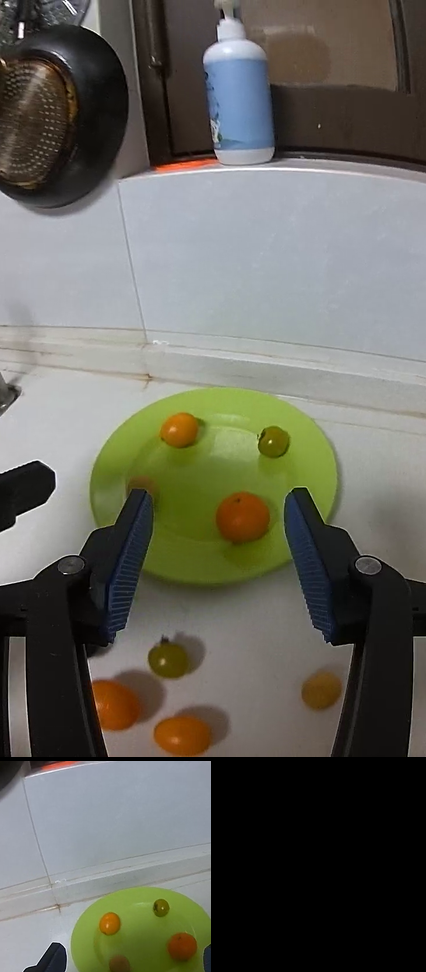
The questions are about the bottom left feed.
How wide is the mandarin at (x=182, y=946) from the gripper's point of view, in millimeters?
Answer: approximately 42 mm
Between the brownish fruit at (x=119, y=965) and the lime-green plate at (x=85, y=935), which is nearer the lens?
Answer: the brownish fruit
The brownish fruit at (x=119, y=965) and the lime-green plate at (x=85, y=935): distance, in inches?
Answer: approximately 3.2 in
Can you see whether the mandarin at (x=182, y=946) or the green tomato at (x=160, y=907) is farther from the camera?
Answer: the green tomato
